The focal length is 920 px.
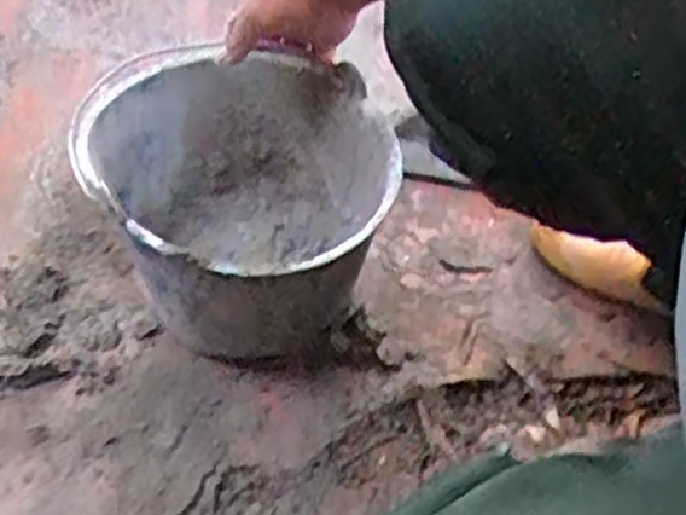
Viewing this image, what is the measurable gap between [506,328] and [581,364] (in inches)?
2.77

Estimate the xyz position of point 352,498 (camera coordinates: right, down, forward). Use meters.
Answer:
(0.007, 0.192, 0.735)

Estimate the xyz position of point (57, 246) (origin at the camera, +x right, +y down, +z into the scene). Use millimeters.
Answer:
(-286, -12, 911)

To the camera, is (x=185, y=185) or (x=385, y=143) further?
(x=185, y=185)

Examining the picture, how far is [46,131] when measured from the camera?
41.11 inches

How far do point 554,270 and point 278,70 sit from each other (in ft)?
1.025

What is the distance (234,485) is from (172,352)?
14.4 cm

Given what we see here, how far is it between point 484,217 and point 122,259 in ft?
1.170

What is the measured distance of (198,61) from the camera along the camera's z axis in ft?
2.725

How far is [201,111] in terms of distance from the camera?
0.857m

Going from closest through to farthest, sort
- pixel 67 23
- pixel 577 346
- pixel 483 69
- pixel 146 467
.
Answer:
pixel 483 69 < pixel 146 467 < pixel 577 346 < pixel 67 23

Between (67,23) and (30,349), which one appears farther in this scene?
(67,23)

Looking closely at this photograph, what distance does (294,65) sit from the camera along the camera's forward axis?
81.4 cm

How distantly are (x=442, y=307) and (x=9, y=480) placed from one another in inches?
15.59

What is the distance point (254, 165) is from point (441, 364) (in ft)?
0.865

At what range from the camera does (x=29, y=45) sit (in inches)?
45.83

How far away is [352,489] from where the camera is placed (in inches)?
29.11

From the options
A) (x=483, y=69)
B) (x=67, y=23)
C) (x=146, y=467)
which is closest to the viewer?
(x=483, y=69)

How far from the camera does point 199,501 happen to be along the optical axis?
0.718 metres

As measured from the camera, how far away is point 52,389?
78.6 cm

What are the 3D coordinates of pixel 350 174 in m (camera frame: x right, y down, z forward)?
(0.007, -0.073, 0.817)

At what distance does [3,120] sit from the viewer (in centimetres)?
105.6
